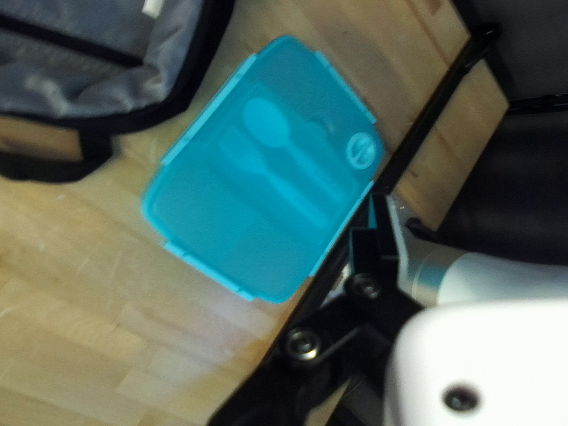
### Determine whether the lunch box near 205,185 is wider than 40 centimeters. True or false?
False

